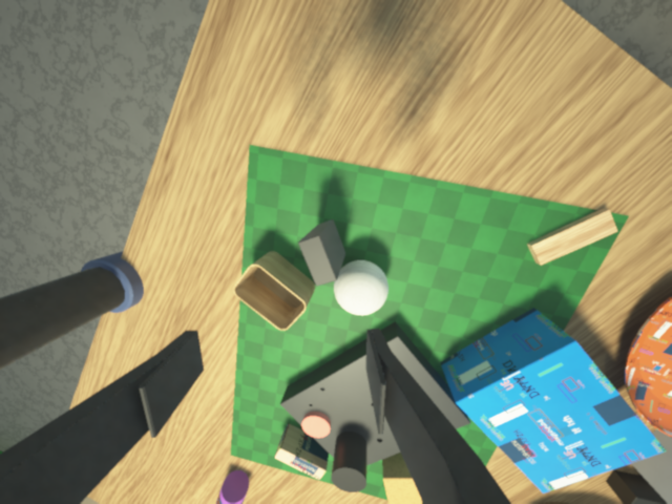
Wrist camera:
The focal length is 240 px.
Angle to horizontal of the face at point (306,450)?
90°
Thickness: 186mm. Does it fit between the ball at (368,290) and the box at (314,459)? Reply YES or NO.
YES
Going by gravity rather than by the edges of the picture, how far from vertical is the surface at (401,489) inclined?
90°
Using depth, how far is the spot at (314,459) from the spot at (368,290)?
337mm
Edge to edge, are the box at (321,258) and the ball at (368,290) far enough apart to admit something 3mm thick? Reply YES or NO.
YES
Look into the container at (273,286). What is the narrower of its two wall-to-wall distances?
52mm
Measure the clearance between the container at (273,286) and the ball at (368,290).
34mm
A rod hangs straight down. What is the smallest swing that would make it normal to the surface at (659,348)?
0°
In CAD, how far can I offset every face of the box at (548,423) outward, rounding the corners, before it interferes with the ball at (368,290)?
141mm
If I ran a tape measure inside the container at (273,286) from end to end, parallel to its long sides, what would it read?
82mm
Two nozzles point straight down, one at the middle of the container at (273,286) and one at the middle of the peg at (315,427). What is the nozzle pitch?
226mm
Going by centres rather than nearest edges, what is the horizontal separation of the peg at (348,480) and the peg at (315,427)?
64mm
